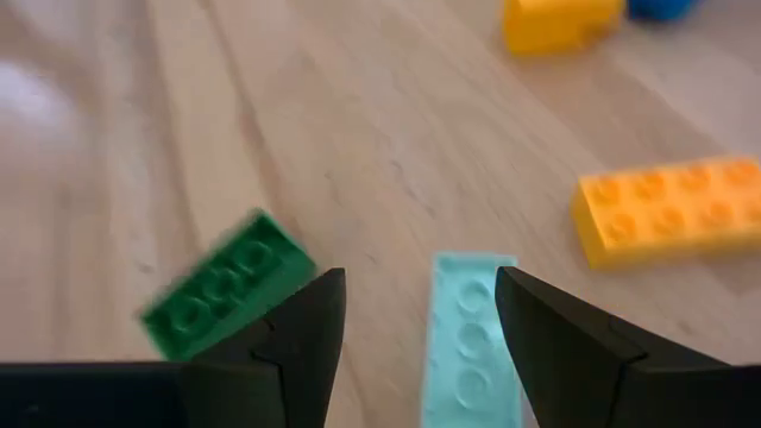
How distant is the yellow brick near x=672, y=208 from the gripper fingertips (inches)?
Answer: Straight-line range from the fingertips to the yellow brick near x=672, y=208: 4.1 inches.
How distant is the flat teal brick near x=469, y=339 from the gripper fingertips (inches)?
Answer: Straight-line range from the fingertips to the flat teal brick near x=469, y=339: 1.7 inches.
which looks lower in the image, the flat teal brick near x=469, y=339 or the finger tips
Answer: In the image, the flat teal brick near x=469, y=339 appears lower than the finger tips.
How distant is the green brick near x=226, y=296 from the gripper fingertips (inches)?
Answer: Straight-line range from the fingertips to the green brick near x=226, y=296: 3.3 inches.
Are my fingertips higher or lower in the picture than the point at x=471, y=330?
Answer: In the picture, the fingertips appear higher than the point at x=471, y=330.
